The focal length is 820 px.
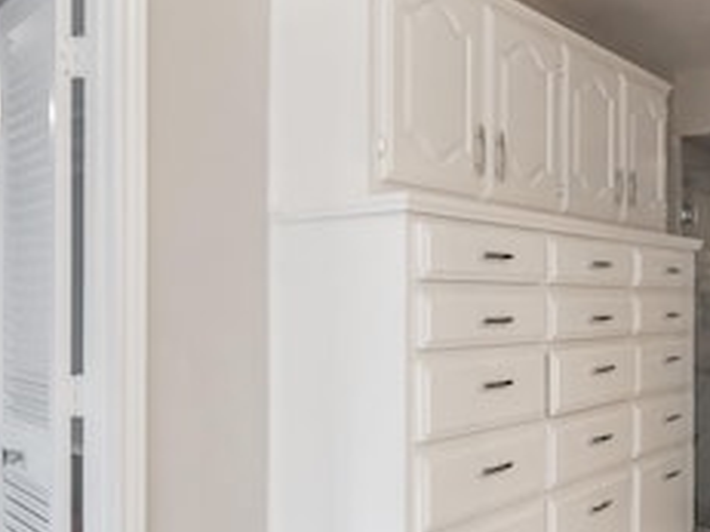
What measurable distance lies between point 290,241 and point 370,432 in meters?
0.51

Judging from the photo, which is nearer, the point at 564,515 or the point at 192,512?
the point at 192,512

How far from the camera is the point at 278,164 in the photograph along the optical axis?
2077 mm

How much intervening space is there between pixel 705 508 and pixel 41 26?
419 cm

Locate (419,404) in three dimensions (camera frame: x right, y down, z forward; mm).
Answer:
(138, 314, 1853)

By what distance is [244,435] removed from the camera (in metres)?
2.01

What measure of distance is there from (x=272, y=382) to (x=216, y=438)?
211 millimetres

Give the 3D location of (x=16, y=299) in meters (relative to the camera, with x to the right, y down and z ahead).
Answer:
(-0.85, 0.09, 2.01)

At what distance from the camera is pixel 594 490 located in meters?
2.54

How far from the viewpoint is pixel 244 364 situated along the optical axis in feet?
6.62

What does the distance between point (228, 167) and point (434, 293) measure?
0.58 metres

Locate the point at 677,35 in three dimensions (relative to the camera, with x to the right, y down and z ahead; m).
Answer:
(1.39, -0.99, 3.75)

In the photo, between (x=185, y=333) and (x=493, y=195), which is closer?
(x=185, y=333)

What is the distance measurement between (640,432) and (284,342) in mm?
1424

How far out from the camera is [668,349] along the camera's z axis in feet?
9.96

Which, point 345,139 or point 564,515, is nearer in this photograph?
point 345,139

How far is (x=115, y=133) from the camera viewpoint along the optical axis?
175 centimetres

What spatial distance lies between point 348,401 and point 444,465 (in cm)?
27

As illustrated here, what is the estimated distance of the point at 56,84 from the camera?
5.97 feet

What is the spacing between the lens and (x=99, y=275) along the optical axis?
69.1 inches

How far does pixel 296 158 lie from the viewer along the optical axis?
2.04m
